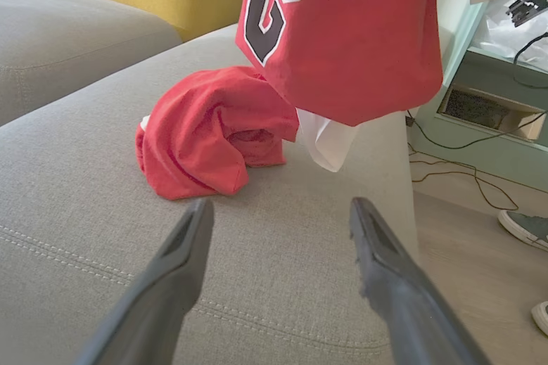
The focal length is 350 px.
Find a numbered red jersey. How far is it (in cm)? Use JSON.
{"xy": [349, 30], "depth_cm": 22.7}
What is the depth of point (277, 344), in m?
0.277
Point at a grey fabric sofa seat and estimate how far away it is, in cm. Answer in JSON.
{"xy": [54, 206], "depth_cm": 31.8}
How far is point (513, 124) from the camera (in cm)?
130.6
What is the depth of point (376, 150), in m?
0.508
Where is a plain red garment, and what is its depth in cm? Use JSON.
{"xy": [201, 136], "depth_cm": 31.9}
